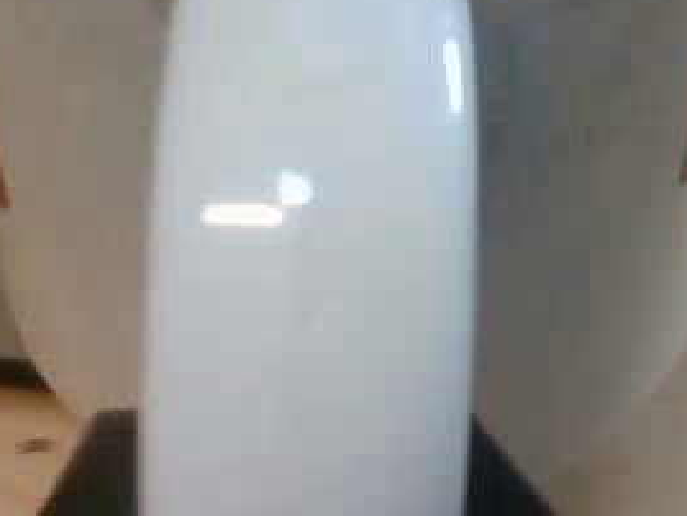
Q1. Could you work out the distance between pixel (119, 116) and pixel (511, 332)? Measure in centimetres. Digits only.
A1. 4.2

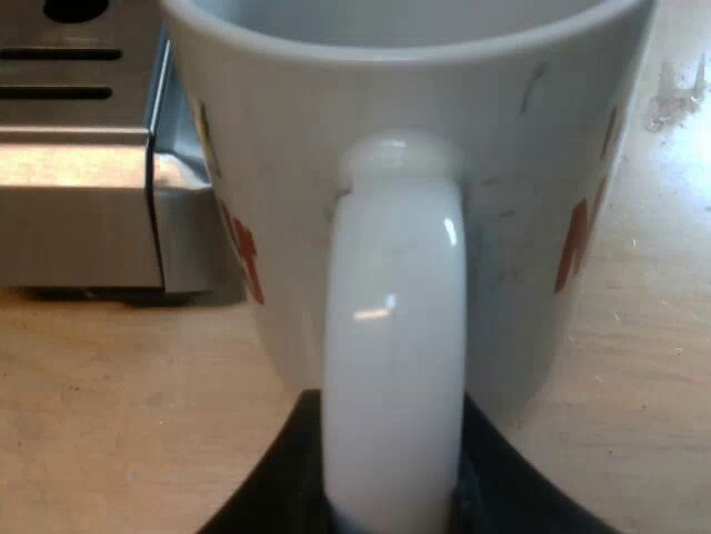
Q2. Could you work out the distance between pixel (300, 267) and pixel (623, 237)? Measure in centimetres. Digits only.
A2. 16.8

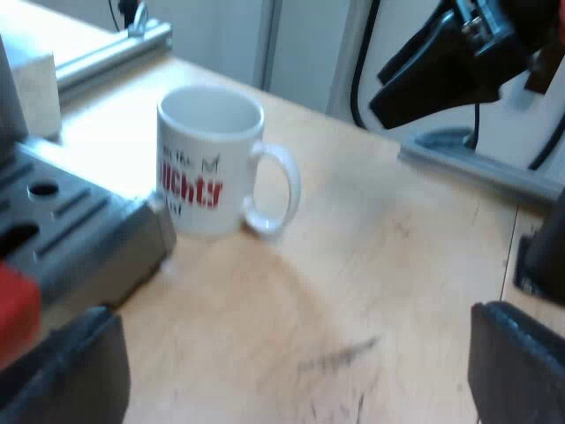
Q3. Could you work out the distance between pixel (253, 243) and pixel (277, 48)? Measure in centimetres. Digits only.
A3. 110.5

